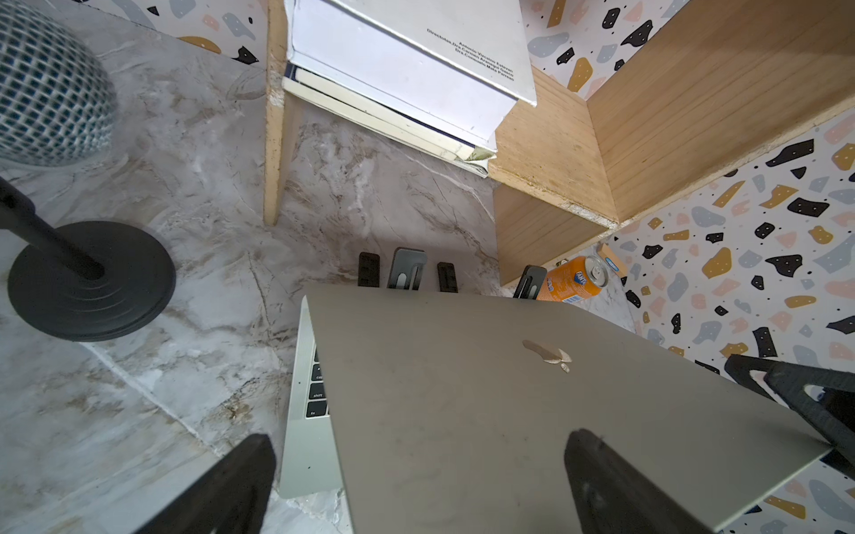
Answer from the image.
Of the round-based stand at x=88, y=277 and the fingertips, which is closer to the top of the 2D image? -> The round-based stand at x=88, y=277 is nearer the top of the 2D image than the fingertips.
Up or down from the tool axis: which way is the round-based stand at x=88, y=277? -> The gripper should go down.
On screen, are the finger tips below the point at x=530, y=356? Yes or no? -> Yes.
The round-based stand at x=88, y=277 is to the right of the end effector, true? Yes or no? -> No
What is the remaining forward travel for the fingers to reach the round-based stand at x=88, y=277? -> Around 0.181 m to go.
